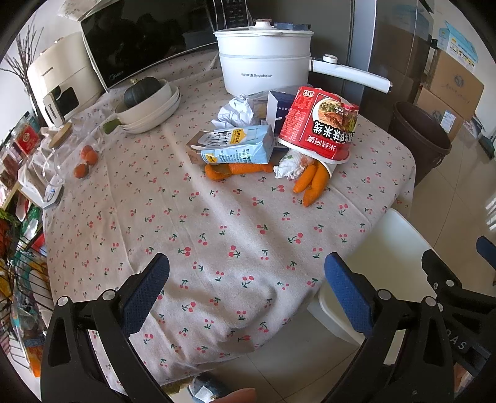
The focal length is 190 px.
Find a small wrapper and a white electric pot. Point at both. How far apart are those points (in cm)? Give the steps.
Small wrapper: at (288, 163), depth ≈ 25.1 cm
White electric pot: at (263, 65), depth ≈ 31.5 cm
Gap across the image ≈ 22.6 cm
Depth gap = 31.5 - 25.1 = 6.4 cm
Total distance = √(gap across the image² + depth gap²) = √(22.6² + 6.4²) = 23.5 cm
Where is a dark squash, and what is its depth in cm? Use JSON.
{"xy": [141, 92], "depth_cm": 33.9}
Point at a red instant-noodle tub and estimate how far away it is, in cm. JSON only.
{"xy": [319, 126], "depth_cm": 21.1}
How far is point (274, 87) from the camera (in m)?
0.355
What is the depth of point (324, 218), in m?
0.226
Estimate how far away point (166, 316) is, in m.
0.185
